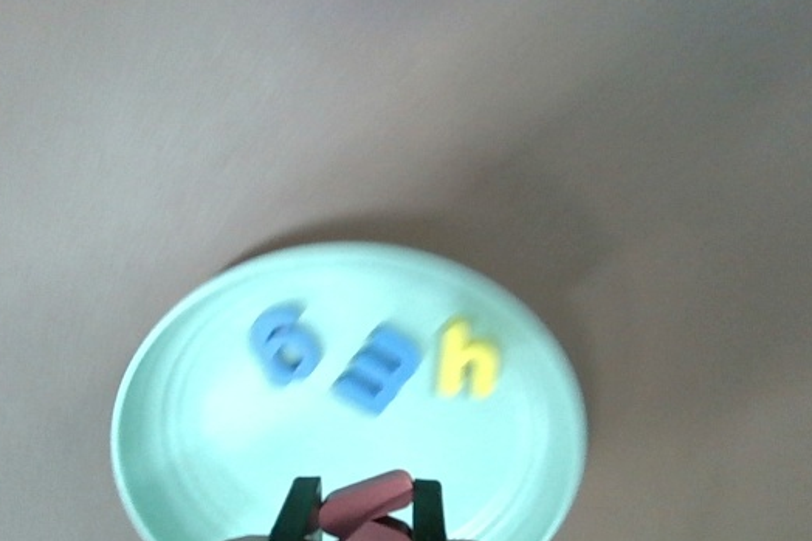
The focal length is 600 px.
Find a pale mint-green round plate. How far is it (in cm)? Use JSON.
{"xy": [214, 441], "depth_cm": 27.6}
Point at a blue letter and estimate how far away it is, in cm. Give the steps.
Location: (285, 348)
Endpoints: (267, 310), (301, 379)
Apparent span = sqrt((301 - 267)^2 + (379 - 310)^2) = 77 px
True span: about 3.3 cm
Depth = focal length * true span / apparent span = 600 * 3.3 / 77 = 25.7 cm
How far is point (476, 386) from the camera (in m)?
0.260
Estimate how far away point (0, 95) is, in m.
0.219
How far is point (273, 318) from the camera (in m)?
0.247
